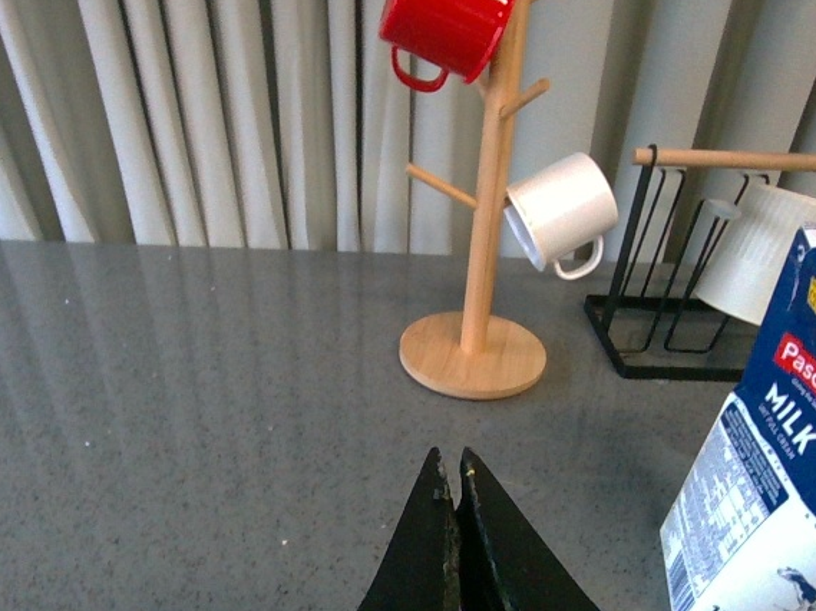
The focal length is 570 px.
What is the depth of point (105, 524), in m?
0.34
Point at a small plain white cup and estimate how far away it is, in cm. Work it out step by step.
Position in the image: (561, 212)
Edge pixels: (520, 244), (613, 195)
Span in the image = √((613 - 520)² + (244 - 195)²) = 105 px
Physical span ≈ 8.0 cm
Depth = focal length · physical span / span in the image = 570 · 8.0 / 105 = 43.4 cm
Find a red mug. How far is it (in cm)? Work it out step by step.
Position in the image: (446, 22)
Edge pixels: (380, 37), (501, 37)
Span in the image = 501 - 380 = 121 px
Physical span ≈ 7.5 cm
Depth = focal length · physical span / span in the image = 570 · 7.5 / 121 = 35.3 cm
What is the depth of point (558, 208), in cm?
41.8
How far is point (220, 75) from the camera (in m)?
0.60
